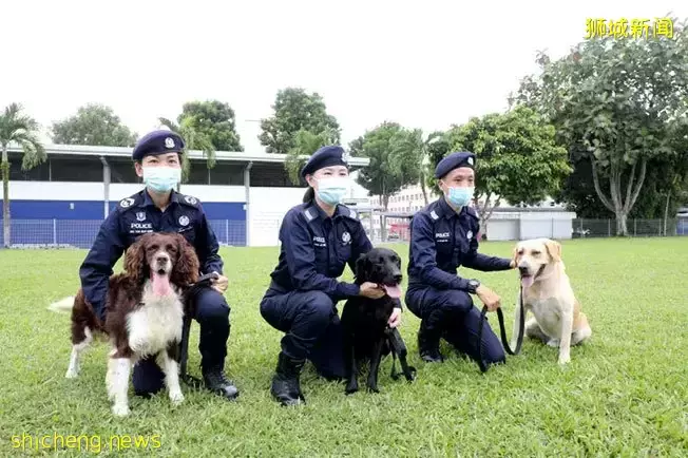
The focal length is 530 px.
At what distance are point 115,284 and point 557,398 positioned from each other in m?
2.97

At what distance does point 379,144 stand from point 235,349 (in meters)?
42.6

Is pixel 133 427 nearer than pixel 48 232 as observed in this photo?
Yes

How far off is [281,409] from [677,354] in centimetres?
335

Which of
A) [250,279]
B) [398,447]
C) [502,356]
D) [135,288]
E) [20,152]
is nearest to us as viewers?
[398,447]

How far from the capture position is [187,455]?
2.79 meters

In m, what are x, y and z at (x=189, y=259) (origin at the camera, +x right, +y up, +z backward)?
(-1.03, -0.20, -3.55)

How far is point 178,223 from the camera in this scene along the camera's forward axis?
154 inches

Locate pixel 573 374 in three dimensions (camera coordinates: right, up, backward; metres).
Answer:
(1.67, -1.05, -3.87)

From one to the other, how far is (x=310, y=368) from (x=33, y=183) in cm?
3176

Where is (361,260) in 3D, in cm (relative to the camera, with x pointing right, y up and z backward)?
(13, -23, -389)

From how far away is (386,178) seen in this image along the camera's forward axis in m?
47.8

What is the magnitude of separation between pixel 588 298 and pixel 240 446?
6722mm

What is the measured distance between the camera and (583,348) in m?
4.73

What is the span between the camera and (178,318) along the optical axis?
350cm

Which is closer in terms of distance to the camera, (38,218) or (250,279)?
(250,279)

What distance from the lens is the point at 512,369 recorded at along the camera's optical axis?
4.12 metres

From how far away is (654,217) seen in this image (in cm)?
3825

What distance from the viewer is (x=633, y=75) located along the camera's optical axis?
100 feet

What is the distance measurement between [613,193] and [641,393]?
34216 millimetres

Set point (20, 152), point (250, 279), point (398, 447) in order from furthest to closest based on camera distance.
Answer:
point (20, 152) → point (250, 279) → point (398, 447)

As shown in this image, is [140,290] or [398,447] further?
[140,290]

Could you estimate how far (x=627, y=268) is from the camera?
12.7 meters
